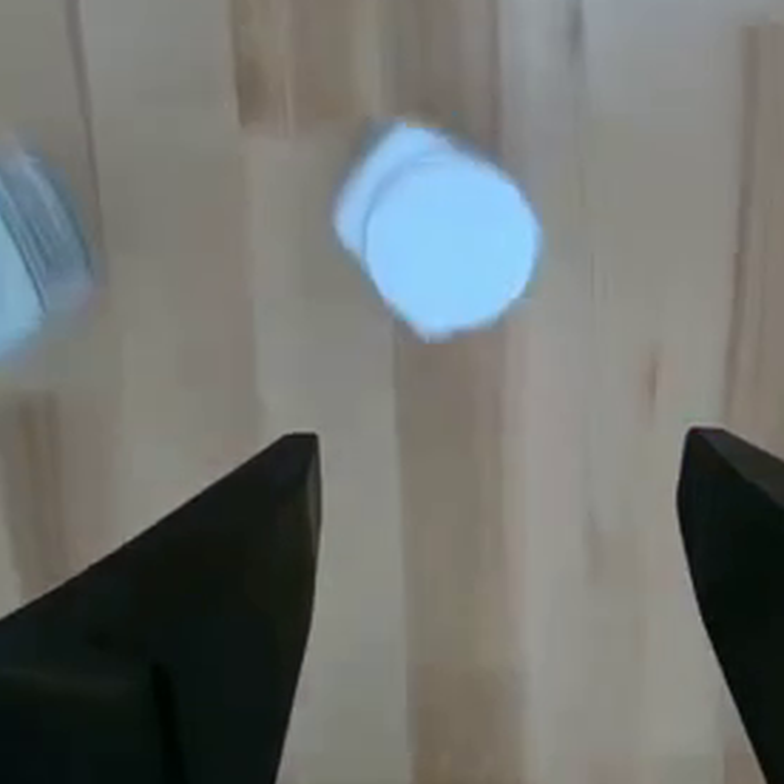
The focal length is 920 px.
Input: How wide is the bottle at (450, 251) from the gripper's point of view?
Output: Somewhere near 5.1 cm.
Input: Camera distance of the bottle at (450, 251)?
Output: It's about 20.9 cm away.
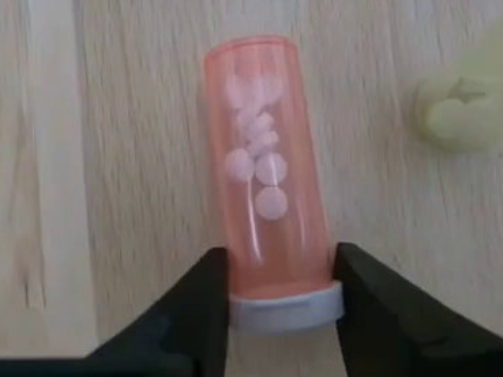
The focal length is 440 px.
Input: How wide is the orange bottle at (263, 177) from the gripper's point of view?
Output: Somewhere near 2.3 cm.
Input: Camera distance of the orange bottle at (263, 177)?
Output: It's about 9.9 cm away.
